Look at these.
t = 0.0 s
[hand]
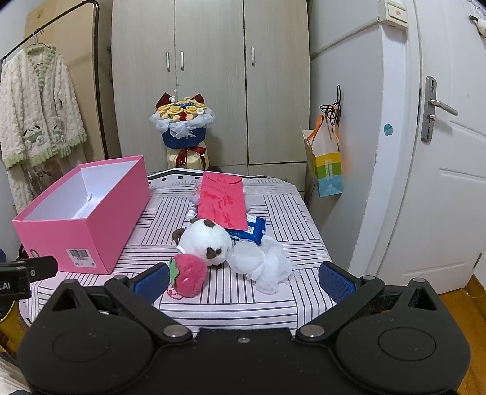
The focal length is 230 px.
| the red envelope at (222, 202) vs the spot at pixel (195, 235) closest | The spot at pixel (195, 235) |
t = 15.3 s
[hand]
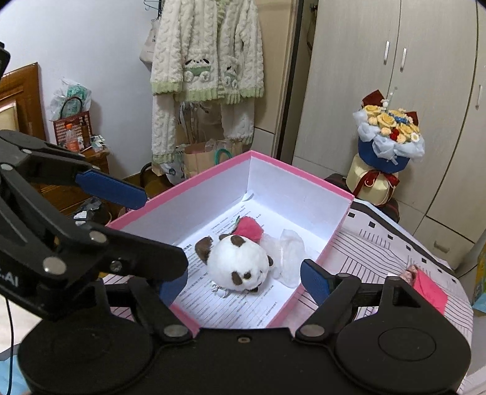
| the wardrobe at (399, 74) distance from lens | 661 mm |
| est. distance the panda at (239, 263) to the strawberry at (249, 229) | 98 mm |
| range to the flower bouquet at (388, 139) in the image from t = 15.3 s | 590 mm |
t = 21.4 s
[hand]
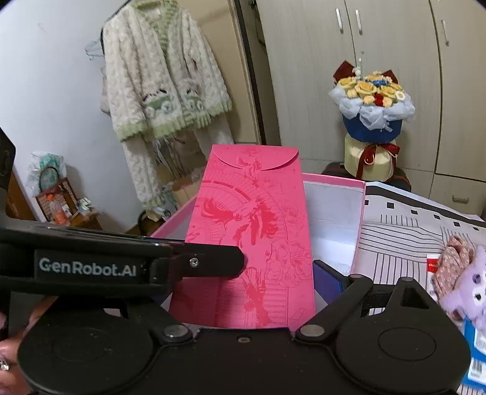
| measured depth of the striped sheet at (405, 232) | 315 mm |
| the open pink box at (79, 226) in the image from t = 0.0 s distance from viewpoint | 271 mm |
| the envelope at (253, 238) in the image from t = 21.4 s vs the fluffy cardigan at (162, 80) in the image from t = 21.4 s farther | The fluffy cardigan |
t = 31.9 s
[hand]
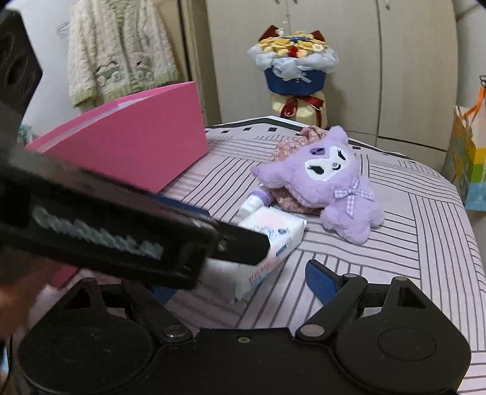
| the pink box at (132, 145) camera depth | 219 mm |
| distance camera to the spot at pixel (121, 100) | 371 mm |
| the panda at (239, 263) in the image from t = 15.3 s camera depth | 258 mm |
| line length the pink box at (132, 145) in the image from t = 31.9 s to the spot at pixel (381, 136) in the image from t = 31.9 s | 928 mm |
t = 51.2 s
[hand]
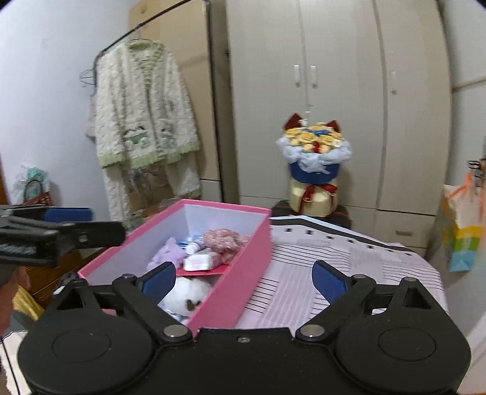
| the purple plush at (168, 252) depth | 370 mm |
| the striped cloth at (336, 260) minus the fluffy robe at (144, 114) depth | -543 mm |
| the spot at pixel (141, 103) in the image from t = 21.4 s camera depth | 801 mm |
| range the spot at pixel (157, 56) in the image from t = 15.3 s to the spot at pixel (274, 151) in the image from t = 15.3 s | 826 mm |
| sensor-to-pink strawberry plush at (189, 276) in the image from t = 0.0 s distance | 289 mm |
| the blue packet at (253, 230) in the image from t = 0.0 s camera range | 410 mm |
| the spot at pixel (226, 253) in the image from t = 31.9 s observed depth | 104 mm |
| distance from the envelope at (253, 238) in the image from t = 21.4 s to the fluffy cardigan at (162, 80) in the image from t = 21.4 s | 905 mm |
